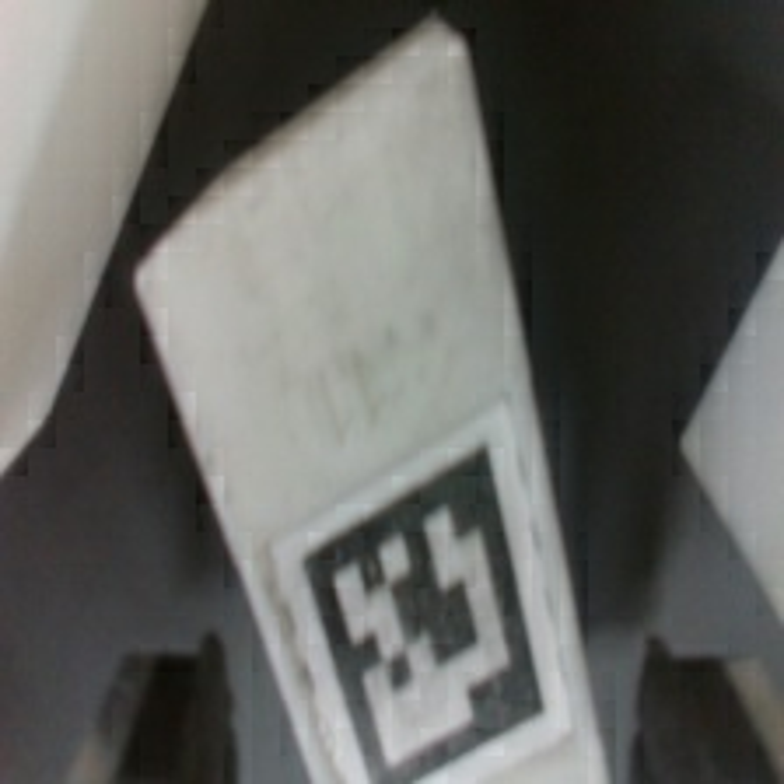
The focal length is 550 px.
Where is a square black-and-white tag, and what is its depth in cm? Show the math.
Location: (428, 652)
Opposite edges: (295, 636), (542, 584)
Size in pixels = √((542 − 295)² + (636 − 584)²) = 252 px
Physical size ≈ 2.5 cm
Distance from the camera = focal length × physical size ÷ size in pixels = 550 × 2.5 ÷ 252 = 5.5 cm
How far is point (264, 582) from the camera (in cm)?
5.5
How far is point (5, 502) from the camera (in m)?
0.087
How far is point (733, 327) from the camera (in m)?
0.083
